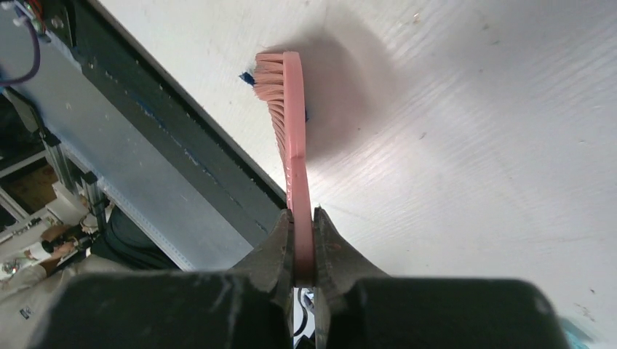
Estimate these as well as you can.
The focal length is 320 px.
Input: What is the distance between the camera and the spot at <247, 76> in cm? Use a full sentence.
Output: The camera is separated from the spot at <247, 76> by 27.1 cm.
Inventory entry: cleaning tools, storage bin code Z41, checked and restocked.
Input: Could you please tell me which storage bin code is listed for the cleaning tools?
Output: The storage bin code listed for the cleaning tools is Z41.
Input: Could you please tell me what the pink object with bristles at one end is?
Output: A brush
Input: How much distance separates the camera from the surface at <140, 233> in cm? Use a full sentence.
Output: From where the picture was taken, the surface at <140, 233> is about 89.5 cm away.
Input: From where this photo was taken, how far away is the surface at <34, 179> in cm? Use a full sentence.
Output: Relative to the camera, the surface at <34, 179> sits at a depth of 233.9 cm.
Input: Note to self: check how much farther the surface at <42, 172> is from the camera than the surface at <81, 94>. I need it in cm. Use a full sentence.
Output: The additional distance from the camera to the surface at <42, 172>, beyond the surface at <81, 94>, is 187.5 cm.
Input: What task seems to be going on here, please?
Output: Brushing or sweeping the white surface
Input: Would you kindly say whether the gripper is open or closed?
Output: Closed, on an object
